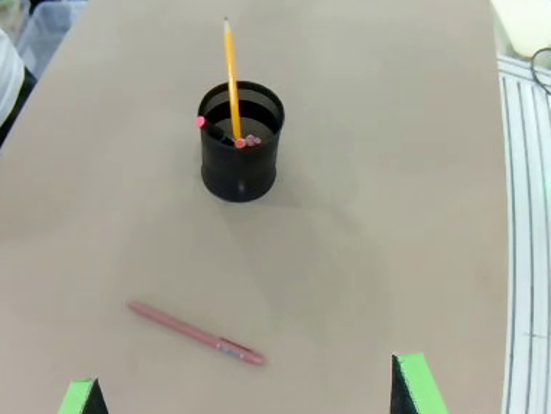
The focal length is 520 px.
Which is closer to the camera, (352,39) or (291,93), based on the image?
(291,93)

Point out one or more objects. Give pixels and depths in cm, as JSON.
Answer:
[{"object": "holder", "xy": [245, 154], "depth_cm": 48.4}]

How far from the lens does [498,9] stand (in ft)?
3.59

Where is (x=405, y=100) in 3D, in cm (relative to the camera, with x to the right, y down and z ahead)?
(16.7, -13.6, 65.1)

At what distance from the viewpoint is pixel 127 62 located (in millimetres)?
644

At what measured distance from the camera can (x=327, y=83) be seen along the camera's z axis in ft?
2.14

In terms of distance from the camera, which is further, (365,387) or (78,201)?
(78,201)

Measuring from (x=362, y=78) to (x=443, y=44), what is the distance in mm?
156

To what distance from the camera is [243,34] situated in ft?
2.25

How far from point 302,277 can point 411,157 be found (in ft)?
0.67

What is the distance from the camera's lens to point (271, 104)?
513 mm

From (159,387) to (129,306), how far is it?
0.09 m

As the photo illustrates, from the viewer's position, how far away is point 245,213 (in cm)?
55.3

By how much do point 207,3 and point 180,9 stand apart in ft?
0.13

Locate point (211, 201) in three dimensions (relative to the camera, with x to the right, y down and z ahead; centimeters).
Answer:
(-6.7, -0.6, 55.6)

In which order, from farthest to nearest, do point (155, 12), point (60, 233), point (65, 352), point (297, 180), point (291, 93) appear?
point (155, 12)
point (291, 93)
point (297, 180)
point (60, 233)
point (65, 352)

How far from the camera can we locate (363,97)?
2.118ft

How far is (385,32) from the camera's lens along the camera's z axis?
711 millimetres
